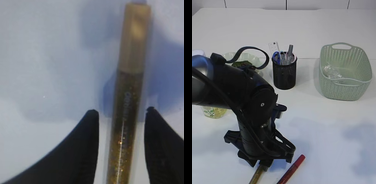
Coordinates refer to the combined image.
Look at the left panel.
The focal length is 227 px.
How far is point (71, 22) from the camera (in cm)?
11.3
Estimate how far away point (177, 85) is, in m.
0.125
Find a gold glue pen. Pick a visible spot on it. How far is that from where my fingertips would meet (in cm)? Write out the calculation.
Where the fingertips would meet: at (122, 125), depth ~ 12.0 cm
Gold glue pen: at (129, 96), depth ~ 11.6 cm
Forward = object depth - fingertip depth = 11.6 - 12.0 = -0.4 cm
Right of the fingertips ~ 0.4 cm
Down from the fingertips ~ -1.6 cm
Straight-line distance = sqrt(forward**2 + right**2 + down**2) = sqrt((-0.4)**2 + 0.4**2 + (-1.6)**2) = 1.7 cm
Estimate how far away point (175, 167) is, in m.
0.069
